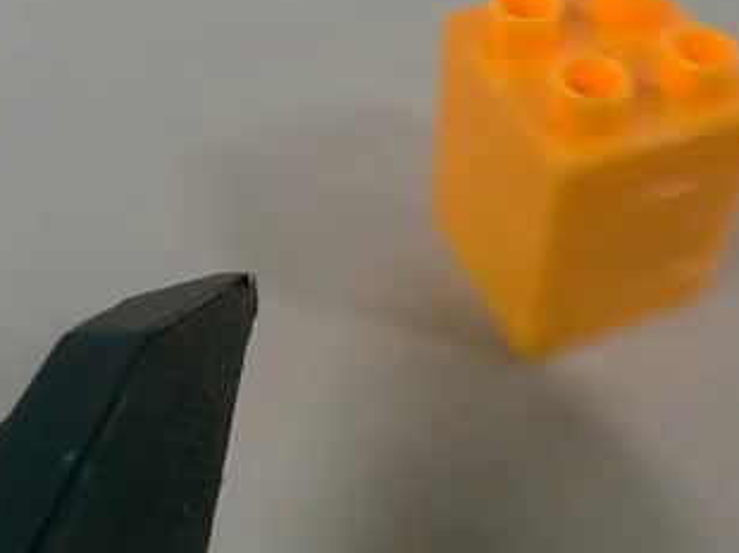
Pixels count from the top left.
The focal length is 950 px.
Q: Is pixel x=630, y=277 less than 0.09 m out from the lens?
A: No.
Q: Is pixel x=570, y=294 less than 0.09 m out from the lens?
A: No.
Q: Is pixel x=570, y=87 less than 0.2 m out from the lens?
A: Yes.
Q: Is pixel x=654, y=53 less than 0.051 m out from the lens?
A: No.
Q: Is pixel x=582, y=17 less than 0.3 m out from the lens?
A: Yes.
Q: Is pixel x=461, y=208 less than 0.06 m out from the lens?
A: No.
